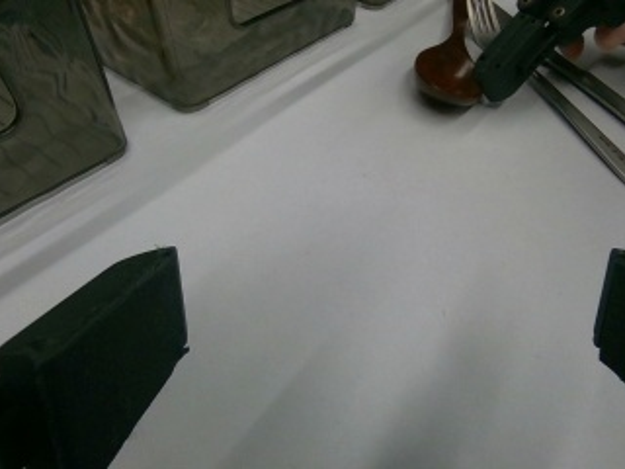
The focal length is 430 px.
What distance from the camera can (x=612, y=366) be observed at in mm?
77

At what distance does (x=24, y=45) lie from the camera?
5.72 inches

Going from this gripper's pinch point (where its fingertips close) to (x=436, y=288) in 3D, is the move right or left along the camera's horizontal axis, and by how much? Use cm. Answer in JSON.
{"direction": "right", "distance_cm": 2.7}

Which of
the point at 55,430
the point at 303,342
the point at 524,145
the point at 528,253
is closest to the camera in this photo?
the point at 55,430

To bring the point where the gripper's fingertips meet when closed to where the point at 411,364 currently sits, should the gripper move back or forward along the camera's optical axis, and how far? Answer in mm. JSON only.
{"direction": "forward", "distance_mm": 25}

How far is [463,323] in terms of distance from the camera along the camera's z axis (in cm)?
14.7

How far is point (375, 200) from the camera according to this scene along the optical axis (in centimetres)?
18.4

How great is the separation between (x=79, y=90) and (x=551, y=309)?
0.20m

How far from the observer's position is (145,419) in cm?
12.6

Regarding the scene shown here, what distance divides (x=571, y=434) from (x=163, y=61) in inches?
8.57

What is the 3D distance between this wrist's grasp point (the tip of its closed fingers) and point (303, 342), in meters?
0.05

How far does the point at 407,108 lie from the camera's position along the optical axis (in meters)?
0.23

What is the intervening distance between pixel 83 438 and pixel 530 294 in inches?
5.84

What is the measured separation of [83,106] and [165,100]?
5.7 cm

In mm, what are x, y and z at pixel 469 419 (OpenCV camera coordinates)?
(49, 57, 126)

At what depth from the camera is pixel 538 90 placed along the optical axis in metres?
0.24

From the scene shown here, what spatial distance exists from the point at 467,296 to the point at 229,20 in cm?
16.6

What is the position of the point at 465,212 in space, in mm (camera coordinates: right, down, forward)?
(68, -10, 181)

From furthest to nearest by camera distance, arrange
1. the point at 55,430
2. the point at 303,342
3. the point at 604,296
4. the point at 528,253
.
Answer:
the point at 528,253
the point at 303,342
the point at 604,296
the point at 55,430

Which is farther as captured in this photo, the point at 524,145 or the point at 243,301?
the point at 524,145

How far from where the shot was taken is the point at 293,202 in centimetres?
18.2

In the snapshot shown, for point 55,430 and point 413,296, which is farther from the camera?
point 413,296

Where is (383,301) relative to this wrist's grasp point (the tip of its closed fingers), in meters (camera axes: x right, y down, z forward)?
(0.006, 0.017, 0.040)

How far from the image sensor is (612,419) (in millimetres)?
126

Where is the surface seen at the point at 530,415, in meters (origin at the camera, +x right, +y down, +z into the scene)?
(0.069, 0.057, 0.127)
